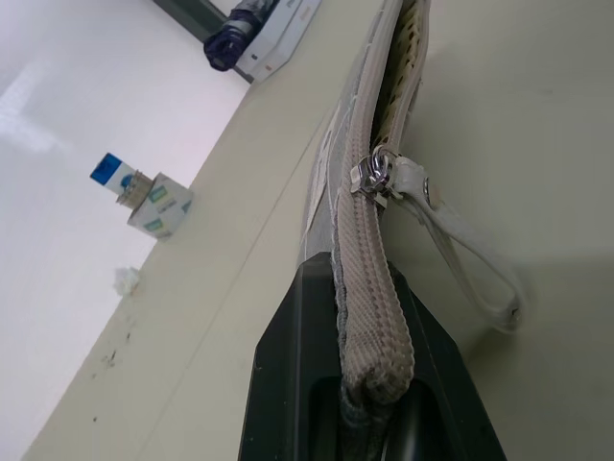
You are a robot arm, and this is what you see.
- What's the depth of the surface at 249,34 in this frame?
- 0.551 m
- What's the depth of the surface at 402,327 in this frame?
- 0.061 m
- I need to know if the surface at 404,92 is closer than 0.042 m to the camera.
- No
- Which is further off, the surface at 324,356 or the surface at 192,333?
- The surface at 192,333
